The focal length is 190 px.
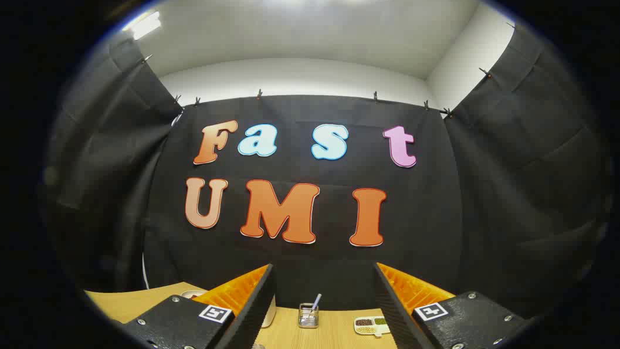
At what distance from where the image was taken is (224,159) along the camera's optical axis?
0.986 m

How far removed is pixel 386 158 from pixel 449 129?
0.586 meters

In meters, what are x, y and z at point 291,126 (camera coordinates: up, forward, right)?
(0.307, 1.053, -0.108)

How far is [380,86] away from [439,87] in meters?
0.786

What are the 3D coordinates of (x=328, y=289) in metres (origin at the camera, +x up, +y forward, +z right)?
(-0.566, 0.687, 0.070)

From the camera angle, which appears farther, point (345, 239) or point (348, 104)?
point (348, 104)

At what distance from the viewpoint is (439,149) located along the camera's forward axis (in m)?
0.927

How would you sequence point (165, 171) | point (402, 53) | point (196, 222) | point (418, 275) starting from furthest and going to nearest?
point (402, 53), point (165, 171), point (196, 222), point (418, 275)

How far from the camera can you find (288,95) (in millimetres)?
1208

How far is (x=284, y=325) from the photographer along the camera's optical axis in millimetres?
493

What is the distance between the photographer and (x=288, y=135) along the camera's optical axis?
40.29 inches

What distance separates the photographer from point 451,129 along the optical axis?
0.975 meters

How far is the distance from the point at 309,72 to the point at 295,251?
77.77 inches

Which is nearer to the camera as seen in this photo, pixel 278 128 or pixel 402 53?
pixel 278 128

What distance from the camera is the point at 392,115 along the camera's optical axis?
3.509 ft

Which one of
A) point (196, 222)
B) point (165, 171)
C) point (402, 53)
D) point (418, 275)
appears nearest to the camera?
point (418, 275)

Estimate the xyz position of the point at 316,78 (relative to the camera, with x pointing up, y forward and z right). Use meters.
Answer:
(1.150, 1.783, 0.048)

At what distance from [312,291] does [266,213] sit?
1.471 feet

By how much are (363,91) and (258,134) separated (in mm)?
1274

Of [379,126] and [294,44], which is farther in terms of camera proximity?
[294,44]

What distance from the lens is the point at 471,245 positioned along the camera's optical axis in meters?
0.632

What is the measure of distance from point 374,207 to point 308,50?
217.6cm

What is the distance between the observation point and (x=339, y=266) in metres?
0.723
